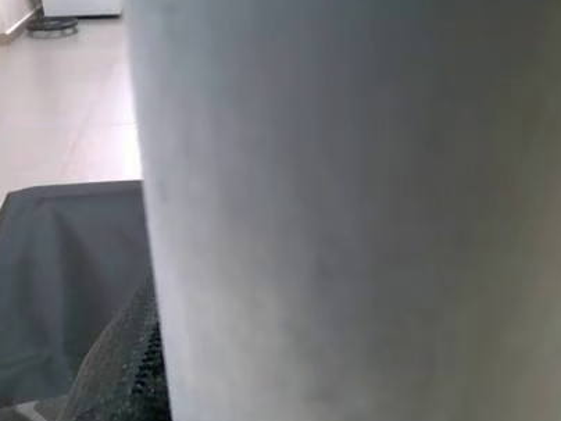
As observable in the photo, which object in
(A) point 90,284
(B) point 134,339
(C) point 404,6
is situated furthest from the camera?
(A) point 90,284

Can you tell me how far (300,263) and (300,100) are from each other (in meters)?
0.015

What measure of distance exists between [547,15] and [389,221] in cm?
2.0

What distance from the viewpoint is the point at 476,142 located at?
4.5 centimetres

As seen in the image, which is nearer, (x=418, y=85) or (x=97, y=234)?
(x=418, y=85)

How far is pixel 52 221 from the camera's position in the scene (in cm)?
45.8

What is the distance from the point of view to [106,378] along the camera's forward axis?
67 millimetres

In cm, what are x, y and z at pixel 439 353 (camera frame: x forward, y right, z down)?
(5.5, 1.5, 1.4)

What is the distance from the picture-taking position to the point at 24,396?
32.2 cm

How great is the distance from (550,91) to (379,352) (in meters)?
0.028

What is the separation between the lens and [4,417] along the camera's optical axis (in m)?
0.310

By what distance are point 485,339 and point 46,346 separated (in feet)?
1.136

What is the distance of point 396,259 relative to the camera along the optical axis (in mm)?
50

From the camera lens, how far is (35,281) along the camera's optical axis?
400mm

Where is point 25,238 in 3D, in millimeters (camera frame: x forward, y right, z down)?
(439, -199, 21)

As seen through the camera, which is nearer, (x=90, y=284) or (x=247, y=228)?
(x=247, y=228)

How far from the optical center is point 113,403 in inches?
2.54

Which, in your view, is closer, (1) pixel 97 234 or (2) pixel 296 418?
(2) pixel 296 418

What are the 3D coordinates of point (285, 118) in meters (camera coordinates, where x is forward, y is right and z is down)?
(0.047, 0.000, -0.008)

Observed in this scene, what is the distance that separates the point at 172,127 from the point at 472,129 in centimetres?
2.7

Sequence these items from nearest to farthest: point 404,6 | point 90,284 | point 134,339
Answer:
point 404,6 → point 134,339 → point 90,284

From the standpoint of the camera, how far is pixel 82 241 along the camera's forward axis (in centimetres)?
43.8
